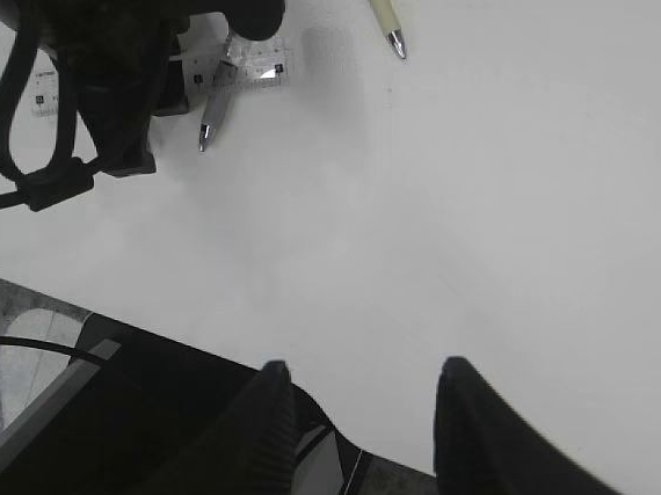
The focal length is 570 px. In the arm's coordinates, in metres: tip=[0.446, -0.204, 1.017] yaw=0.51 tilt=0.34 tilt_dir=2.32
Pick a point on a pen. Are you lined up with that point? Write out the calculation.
Pen: pixel (396, 43)
Going straight down, the gripper lands at: (383, 259)
Offset right in the picture ≈ 0.007 m
Offset up in the picture ≈ 0.130 m
Picture right, in the arm's axes = (cos(yaw), sin(yaw)) = (cos(0.51), sin(0.51)) = (0.873, 0.488)
Picture up, in the arm's axes = (-sin(yaw), cos(yaw)) = (-0.488, 0.873)
Move = offset right × picture right + offset up × picture up = 0.007 × (0.873, 0.488) + 0.130 × (-0.488, 0.873) = (-0.057, 0.117) m
Goal = tip + move = (0.446, -0.204) + (-0.057, 0.117) = (0.389, -0.087) m
Distance to move = √((-0.057)² + 0.117²) = 0.130 m
Lined up (within 0.02 m)? 0.130 ≥ 0.02, so no
